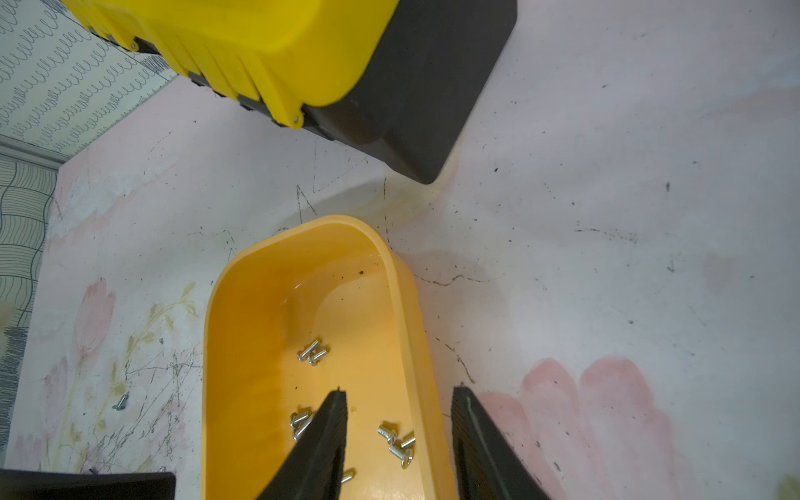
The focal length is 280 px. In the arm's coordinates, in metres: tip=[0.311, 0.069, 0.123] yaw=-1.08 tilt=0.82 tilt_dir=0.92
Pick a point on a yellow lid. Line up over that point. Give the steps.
Yellow lid: at (284, 53)
Spot straight below the gripper: (463, 366)
Offset right in the picture ≈ -0.017 m
Offset up in the picture ≈ 0.100 m
Picture right, in the arm's axes = (cos(yaw), sin(yaw)) = (cos(-1.08), sin(-1.08)) = (0.471, -0.882)
Picture up, in the arm's axes = (-sin(yaw), cos(yaw)) = (0.882, 0.471)
Move = offset right * picture right + offset up * picture up = -0.017 * (0.471, -0.882) + 0.100 * (0.882, 0.471) = (0.080, 0.062) m
Goal = tip + move = (0.311, 0.069) + (0.080, 0.062) = (0.391, 0.131) m
Length of the move = sqrt(0.080^2 + 0.062^2) = 0.101 m
Already lined up (within 0.02 m)? 0.101 >= 0.02, so no
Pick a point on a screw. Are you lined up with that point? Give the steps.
Screw: at (304, 353)
Spot straight below the gripper: (463, 366)
Offset right in the picture ≈ -0.133 m
Offset up in the picture ≈ 0.003 m
Picture right, in the arm's axes = (cos(yaw), sin(yaw)) = (cos(-1.08), sin(-1.08)) = (0.471, -0.882)
Picture up, in the arm's axes = (-sin(yaw), cos(yaw)) = (0.882, 0.471)
Move = offset right * picture right + offset up * picture up = -0.133 * (0.471, -0.882) + 0.003 * (0.882, 0.471) = (-0.060, 0.119) m
Goal = tip + move = (0.311, 0.069) + (-0.060, 0.119) = (0.251, 0.188) m
Length of the move = sqrt((-0.060)^2 + 0.119^2) = 0.133 m
Lined up (within 0.02 m)? 0.133 >= 0.02, so no
